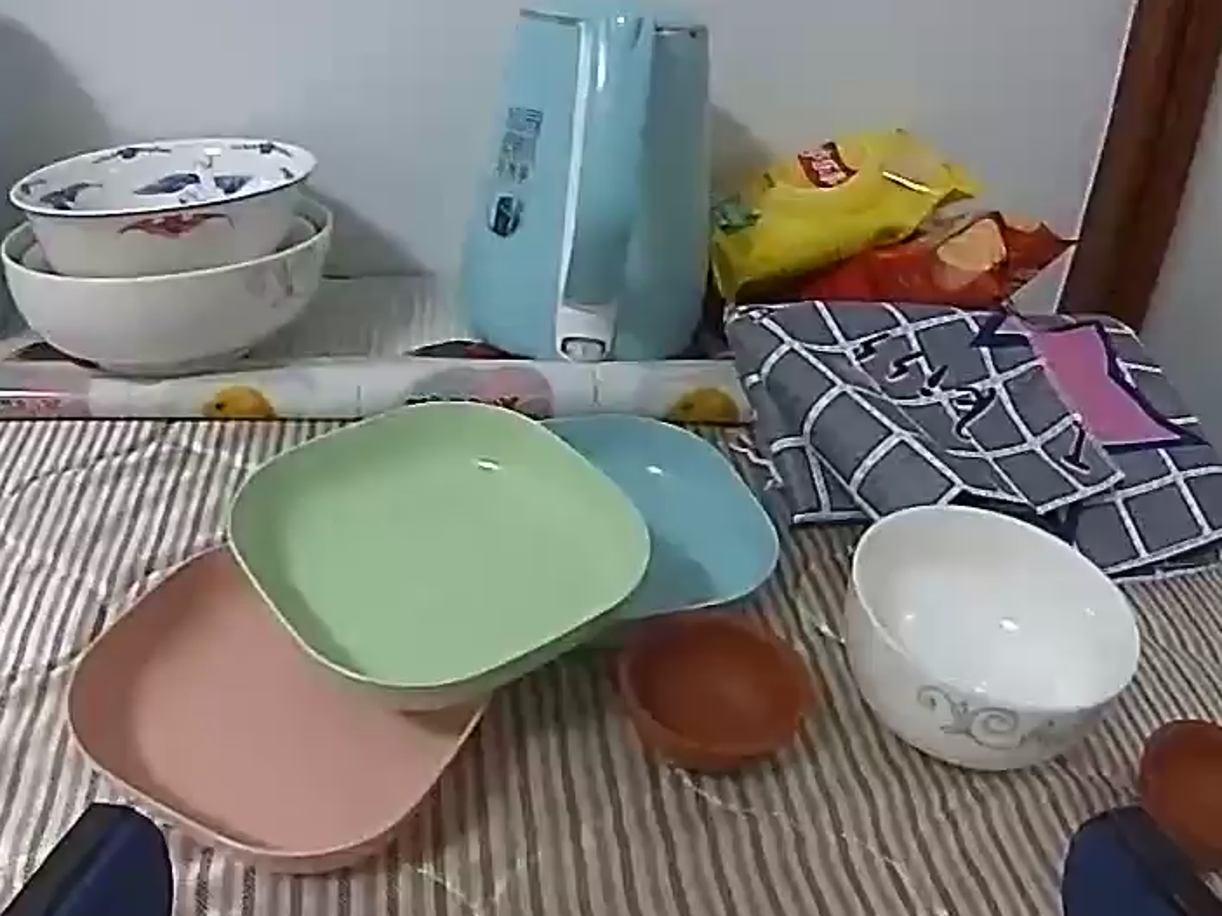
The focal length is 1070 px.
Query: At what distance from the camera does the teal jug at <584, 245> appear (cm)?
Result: 51.2
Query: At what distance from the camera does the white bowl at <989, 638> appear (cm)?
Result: 43.8
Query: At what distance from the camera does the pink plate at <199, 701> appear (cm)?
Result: 37.7
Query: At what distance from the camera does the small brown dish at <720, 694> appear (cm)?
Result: 41.2
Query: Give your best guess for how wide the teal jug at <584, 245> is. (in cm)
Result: 12.7
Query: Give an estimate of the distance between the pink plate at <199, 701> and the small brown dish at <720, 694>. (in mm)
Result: 201
